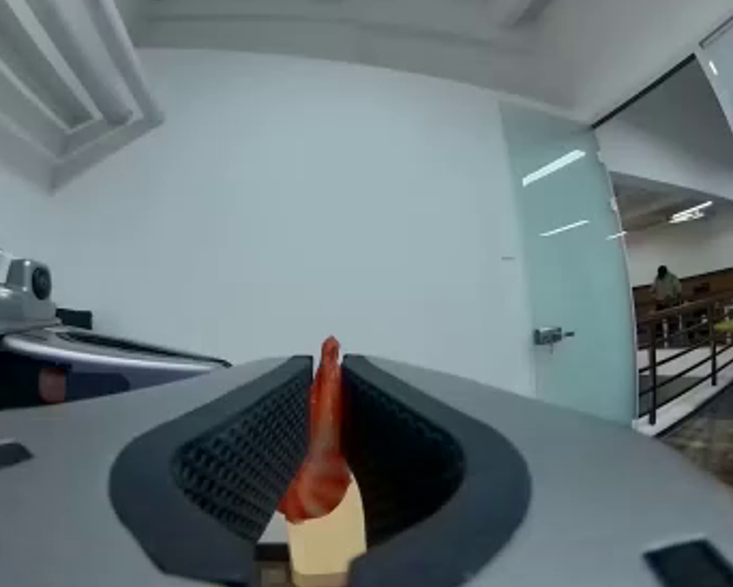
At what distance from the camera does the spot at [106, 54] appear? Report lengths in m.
0.77 metres
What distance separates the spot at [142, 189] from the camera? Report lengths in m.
1.20 metres
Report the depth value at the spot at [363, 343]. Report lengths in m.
1.44 metres
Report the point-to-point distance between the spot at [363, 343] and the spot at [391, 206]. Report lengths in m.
0.64 metres
